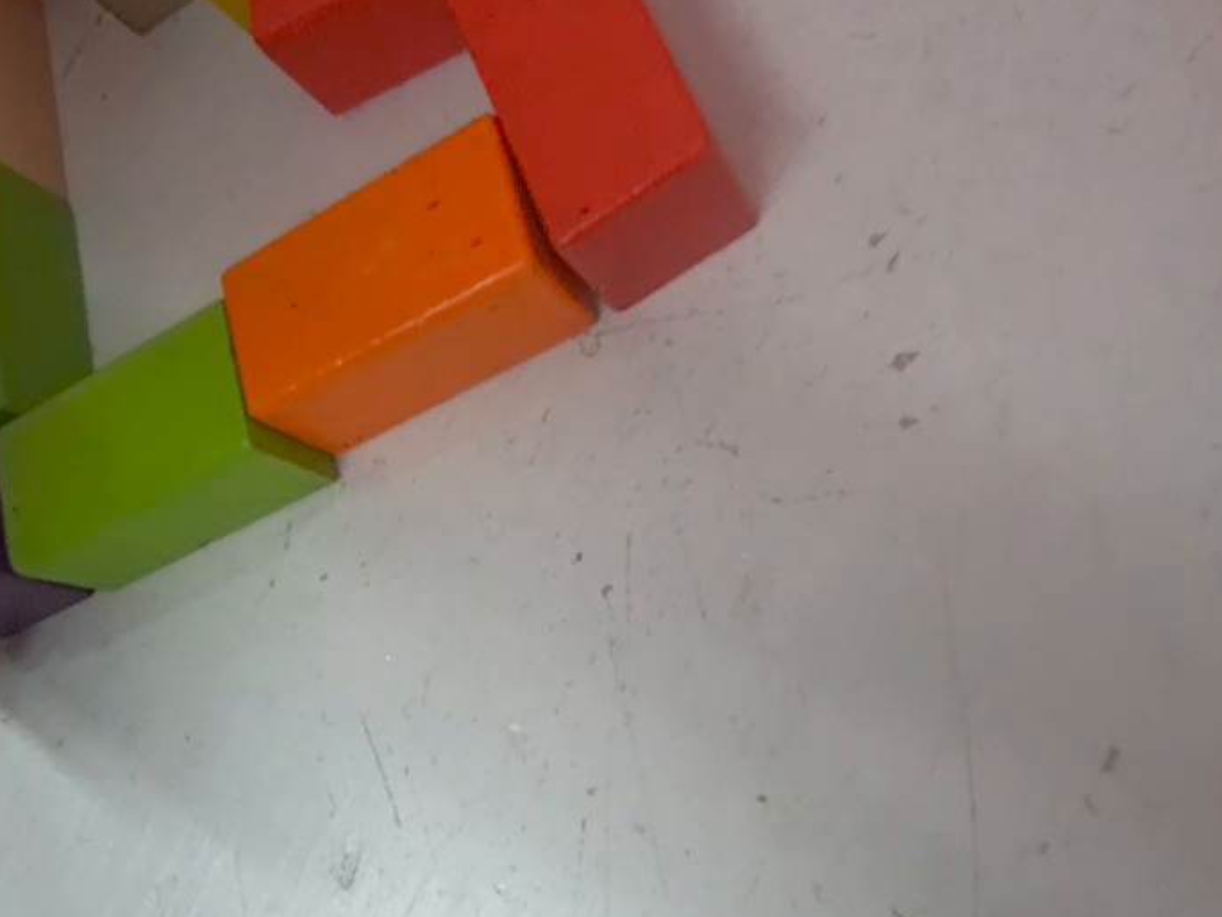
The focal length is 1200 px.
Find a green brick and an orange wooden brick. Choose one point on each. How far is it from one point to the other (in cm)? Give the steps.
Green brick: pixel (133, 472), depth: about 23.3 cm
Orange wooden brick: pixel (395, 301), depth: about 21.1 cm
Offset across the image: about 5.9 cm
Depth offset = 23.3 - 21.1 = 2.2 cm
Straight-line distance = sqrt(offset across the image^2 + depth offset^2) = sqrt(5.9^2 + 2.2^2) = 6.3 cm
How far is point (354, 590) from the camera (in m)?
0.236
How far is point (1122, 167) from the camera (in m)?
0.188
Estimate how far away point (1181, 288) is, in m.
0.181
